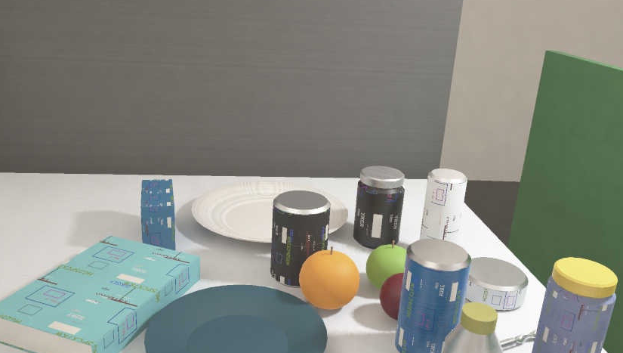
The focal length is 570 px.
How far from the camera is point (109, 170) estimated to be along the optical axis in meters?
1.137

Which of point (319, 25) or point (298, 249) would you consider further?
point (319, 25)

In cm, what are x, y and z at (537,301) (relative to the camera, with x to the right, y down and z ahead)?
(29.3, 16.3, 73.6)

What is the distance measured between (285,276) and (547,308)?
1.028 feet

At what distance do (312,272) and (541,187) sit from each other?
2.127ft

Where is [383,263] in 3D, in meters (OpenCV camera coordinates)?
(0.091, 0.109, 0.710)

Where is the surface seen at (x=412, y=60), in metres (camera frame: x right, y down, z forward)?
(0.202, -0.231, 1.132)

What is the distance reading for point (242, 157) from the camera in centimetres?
116.0

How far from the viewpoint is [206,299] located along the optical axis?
2.196 ft

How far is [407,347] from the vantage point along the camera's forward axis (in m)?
0.599

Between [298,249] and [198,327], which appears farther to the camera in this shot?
[298,249]

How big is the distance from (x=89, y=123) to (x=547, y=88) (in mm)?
894

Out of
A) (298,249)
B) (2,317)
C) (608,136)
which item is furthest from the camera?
(608,136)

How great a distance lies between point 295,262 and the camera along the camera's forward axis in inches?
28.22

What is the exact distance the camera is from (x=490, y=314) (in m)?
0.486

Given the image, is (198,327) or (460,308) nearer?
(460,308)

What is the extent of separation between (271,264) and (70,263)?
24.8 centimetres

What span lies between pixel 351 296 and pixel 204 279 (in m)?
0.200

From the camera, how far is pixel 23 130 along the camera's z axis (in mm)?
1091

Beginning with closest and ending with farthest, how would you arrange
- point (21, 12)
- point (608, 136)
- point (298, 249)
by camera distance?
point (298, 249)
point (608, 136)
point (21, 12)

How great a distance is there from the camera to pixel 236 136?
1.144 metres

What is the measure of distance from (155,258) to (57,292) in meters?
0.125

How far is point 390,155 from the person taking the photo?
119.6cm
